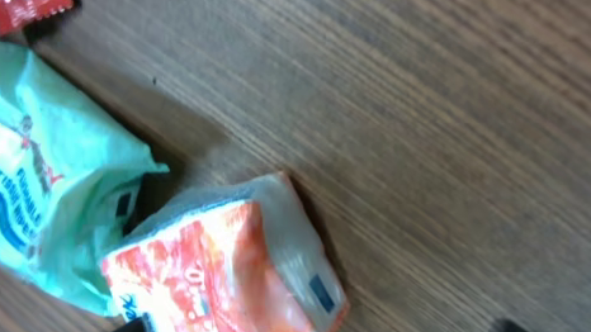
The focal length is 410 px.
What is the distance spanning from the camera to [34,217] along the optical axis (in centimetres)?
13.5

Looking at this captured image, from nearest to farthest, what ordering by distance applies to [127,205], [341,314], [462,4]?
[462,4] → [341,314] → [127,205]

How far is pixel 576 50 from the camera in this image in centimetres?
10.1

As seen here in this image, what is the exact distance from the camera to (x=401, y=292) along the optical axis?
132 millimetres

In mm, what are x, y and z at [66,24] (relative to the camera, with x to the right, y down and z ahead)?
(-84, -52, 159)

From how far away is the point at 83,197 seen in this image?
0.134 metres

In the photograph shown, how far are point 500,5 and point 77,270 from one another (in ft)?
0.513

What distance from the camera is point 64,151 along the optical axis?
13.4 cm

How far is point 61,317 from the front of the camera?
0.649 ft

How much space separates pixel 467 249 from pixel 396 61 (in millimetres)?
60

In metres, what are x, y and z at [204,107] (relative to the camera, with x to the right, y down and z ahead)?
(-0.031, -0.020, 0.145)

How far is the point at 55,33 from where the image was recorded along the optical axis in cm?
16.2

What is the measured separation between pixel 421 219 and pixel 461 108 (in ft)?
0.117

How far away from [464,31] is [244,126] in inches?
2.90

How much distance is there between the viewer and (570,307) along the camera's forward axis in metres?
0.114

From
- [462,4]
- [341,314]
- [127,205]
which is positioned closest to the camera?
[462,4]

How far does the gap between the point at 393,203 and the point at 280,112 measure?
46mm

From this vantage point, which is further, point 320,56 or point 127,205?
point 127,205

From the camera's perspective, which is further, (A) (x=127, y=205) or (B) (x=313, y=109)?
(A) (x=127, y=205)

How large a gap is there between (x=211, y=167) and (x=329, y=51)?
0.192 feet

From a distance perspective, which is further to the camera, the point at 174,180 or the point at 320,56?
the point at 174,180

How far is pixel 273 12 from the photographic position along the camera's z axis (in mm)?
129

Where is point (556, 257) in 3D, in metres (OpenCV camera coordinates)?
(0.076, 0.027, 0.113)
